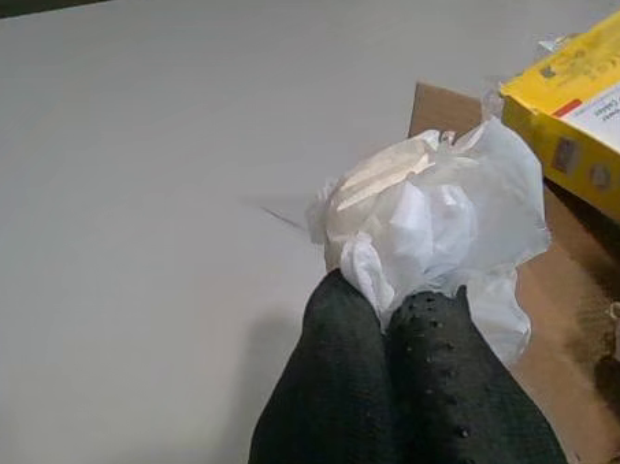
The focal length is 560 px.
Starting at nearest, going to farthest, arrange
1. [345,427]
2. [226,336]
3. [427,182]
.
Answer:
[345,427]
[427,182]
[226,336]

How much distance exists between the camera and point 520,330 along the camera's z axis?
0.347ft

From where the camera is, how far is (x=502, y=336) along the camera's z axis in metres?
0.10

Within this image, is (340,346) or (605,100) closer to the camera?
(340,346)

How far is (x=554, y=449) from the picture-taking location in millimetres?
59

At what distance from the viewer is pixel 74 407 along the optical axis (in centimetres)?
18.8

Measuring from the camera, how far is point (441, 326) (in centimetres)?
7.3

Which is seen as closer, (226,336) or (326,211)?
(326,211)

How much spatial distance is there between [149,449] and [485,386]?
145 mm

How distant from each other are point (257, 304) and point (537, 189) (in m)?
0.15

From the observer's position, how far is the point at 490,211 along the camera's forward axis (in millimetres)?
102

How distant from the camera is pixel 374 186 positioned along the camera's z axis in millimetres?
107

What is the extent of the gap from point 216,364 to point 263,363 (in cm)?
1.7

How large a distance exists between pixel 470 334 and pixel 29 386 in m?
0.17

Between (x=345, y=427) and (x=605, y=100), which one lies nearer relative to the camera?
(x=345, y=427)

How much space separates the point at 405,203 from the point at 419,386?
0.04 meters

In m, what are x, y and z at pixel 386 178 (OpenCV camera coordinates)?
(0.015, -0.010, 0.109)

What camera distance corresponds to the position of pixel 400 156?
114mm

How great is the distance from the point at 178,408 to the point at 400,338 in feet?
0.45

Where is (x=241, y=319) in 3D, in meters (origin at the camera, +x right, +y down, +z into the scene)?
(-0.028, 0.037, 0.229)

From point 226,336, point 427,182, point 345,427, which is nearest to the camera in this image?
point 345,427

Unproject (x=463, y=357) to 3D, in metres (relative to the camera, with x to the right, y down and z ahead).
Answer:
(0.019, 0.016, 0.067)

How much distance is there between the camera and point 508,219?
10.3 cm
